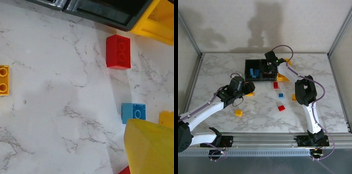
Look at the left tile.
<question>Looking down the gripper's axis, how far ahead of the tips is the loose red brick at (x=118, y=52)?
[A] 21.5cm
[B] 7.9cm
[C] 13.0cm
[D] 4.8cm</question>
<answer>A</answer>
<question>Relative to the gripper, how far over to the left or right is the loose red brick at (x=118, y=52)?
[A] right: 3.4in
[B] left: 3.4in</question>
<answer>A</answer>
